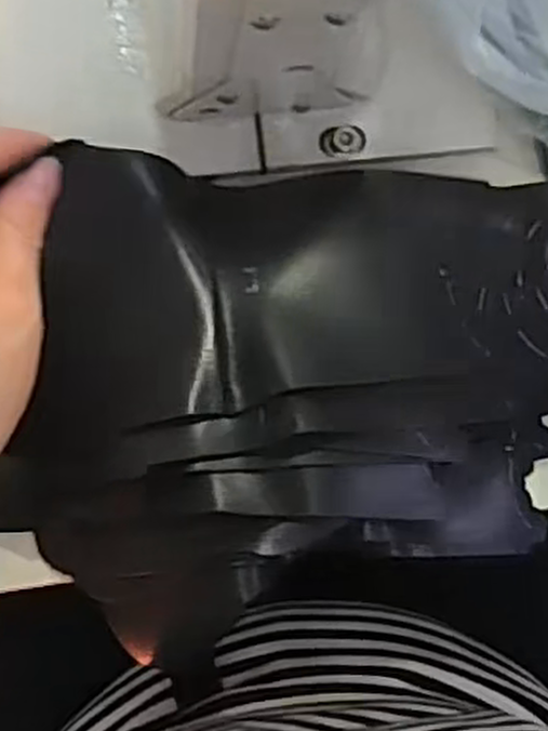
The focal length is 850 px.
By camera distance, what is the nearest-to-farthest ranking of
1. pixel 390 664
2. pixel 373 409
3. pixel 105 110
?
1. pixel 373 409
2. pixel 105 110
3. pixel 390 664

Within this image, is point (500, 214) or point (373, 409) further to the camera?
point (500, 214)

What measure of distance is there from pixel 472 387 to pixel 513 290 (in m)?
0.050

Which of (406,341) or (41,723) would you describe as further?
(41,723)

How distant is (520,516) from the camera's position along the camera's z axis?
35.0 centimetres

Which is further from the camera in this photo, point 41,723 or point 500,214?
point 41,723

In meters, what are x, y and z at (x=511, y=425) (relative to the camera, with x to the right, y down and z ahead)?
(0.099, 0.025, 0.344)

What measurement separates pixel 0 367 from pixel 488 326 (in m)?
0.180

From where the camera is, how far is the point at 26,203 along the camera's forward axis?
0.296 meters

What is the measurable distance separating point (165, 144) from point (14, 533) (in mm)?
165

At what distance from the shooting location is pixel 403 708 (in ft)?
1.147

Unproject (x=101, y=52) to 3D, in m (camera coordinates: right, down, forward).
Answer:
(-0.066, -0.120, 0.342)

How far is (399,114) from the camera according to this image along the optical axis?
352 millimetres

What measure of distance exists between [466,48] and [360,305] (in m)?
0.096

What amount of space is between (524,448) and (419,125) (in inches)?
5.55

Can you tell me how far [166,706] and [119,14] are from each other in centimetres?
29.8

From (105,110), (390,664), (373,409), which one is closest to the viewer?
(373,409)

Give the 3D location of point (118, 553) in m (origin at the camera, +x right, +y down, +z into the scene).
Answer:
(-0.059, 0.072, 0.327)

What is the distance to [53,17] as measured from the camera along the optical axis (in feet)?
1.114

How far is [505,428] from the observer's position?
1.121 ft

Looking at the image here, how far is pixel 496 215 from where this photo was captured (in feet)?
1.125

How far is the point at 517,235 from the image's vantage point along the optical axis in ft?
1.133

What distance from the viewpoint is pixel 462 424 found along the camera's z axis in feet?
1.052
